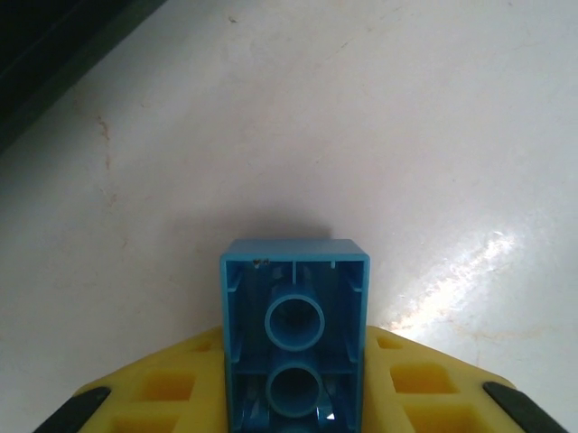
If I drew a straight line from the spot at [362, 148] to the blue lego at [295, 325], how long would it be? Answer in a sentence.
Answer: Measured point to point, the spot at [362, 148] and the blue lego at [295, 325] are 0.049 meters apart.
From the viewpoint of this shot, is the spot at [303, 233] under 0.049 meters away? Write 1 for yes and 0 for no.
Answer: 0
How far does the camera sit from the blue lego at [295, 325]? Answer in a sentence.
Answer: As far as I can tell, the blue lego at [295, 325] is 0.084 meters from the camera.
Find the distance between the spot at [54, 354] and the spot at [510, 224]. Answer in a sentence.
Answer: In the real scene, the spot at [54, 354] and the spot at [510, 224] are separated by 0.134 meters, point to point.
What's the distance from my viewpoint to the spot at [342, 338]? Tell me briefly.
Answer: The spot at [342, 338] is at a depth of 0.085 meters.
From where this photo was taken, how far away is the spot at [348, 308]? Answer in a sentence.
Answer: The picture puts the spot at [348, 308] at a depth of 0.082 meters.
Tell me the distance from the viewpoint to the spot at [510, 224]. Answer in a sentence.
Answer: From the lens, the spot at [510, 224] is about 0.101 meters away.
